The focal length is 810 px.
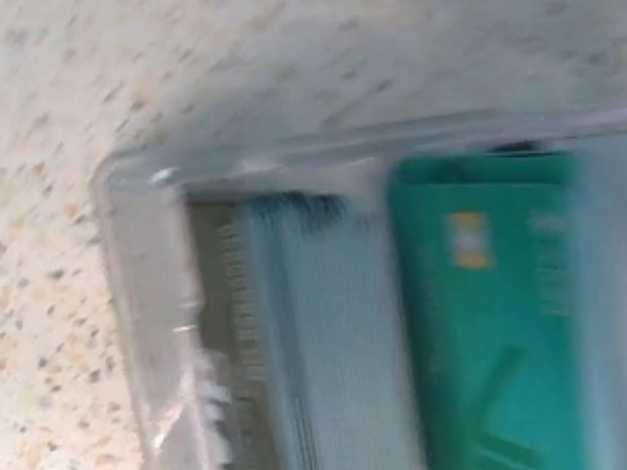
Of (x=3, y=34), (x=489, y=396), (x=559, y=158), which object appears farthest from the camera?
(x=3, y=34)

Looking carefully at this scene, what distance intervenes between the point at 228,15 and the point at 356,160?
0.141 feet

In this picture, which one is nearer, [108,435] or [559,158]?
[559,158]

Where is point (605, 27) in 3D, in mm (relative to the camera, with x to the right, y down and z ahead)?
(73, -52, 194)

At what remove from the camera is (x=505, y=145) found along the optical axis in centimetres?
18.3

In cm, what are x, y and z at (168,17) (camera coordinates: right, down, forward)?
(-3.1, -4.7, 18.3)

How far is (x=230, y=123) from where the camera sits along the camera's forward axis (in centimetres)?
18.7

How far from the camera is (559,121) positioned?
0.642ft

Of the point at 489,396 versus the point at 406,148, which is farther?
the point at 406,148

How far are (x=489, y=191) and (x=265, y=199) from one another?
42mm

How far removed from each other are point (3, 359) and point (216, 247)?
72 millimetres

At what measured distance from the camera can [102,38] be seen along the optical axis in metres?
0.183

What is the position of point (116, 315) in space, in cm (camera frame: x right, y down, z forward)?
(-4.3, 1.8, 19.0)

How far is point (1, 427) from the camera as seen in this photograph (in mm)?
190

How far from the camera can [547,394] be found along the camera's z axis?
14.2 cm

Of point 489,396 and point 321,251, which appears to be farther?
point 489,396

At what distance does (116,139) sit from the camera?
185mm

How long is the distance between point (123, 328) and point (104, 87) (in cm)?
5.3

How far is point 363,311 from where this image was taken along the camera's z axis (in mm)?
135

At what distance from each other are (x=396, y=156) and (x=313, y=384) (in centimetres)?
7.4

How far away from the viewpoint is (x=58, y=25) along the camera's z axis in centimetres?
18.1

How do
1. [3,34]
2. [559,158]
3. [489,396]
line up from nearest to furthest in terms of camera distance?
[559,158] < [489,396] < [3,34]
